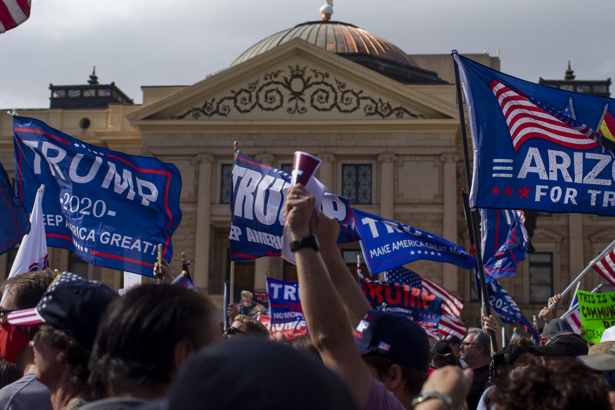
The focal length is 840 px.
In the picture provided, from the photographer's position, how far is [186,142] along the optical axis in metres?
36.2

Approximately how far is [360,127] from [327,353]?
1300 inches

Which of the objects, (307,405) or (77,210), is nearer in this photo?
(307,405)

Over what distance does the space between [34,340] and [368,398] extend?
1.14 m

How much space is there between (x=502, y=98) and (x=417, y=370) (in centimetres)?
490

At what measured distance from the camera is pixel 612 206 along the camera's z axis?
7.41 m

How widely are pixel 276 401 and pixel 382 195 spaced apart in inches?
1335

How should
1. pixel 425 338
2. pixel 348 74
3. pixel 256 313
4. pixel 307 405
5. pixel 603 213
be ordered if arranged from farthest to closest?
1. pixel 348 74
2. pixel 256 313
3. pixel 603 213
4. pixel 425 338
5. pixel 307 405

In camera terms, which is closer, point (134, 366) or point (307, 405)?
point (307, 405)

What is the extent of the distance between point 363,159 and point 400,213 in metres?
2.91

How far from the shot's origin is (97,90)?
1778 inches

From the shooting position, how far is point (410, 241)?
12056mm

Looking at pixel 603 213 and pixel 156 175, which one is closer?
pixel 603 213

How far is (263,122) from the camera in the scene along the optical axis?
35831mm

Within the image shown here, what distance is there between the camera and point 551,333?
24.9 feet

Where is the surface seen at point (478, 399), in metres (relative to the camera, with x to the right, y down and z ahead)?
(1.35, 1.53, 6.65)

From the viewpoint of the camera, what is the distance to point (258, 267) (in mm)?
34222

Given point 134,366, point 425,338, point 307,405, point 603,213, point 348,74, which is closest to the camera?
point 307,405

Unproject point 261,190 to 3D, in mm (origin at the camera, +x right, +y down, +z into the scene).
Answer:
(-588, -187, 10678)

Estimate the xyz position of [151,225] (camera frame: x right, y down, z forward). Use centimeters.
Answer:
(-169, 22, 911)

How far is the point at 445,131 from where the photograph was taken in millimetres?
35280

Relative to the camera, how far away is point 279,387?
1.36m

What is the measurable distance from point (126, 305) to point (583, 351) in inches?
180
